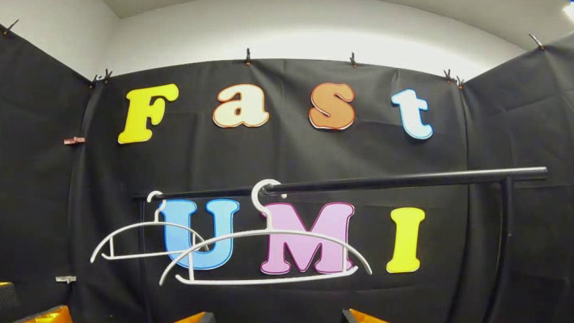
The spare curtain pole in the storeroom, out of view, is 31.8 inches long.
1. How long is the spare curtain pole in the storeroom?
The spare curtain pole is 31.8 inches long.
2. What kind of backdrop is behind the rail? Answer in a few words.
Black fabric-like sheeting
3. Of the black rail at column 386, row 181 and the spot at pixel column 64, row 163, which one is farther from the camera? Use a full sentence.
Of the spot at pixel column 64, row 163 and the black rail at column 386, row 181, the one farther from the camera is the spot at pixel column 64, row 163.
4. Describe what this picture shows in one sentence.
Two empty white hangers hang on a black rail in front of a black backdrop with colourful letters spelling "Fast UMI".
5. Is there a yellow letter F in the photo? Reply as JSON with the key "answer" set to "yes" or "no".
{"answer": "yes"}
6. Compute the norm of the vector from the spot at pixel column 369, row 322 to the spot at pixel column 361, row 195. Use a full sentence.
A string stretched from the spot at pixel column 369, row 322 to the spot at pixel column 361, row 195 would measure 88.0 cm.
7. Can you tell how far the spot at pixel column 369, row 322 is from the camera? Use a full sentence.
The depth of the spot at pixel column 369, row 322 is 11.1 cm.
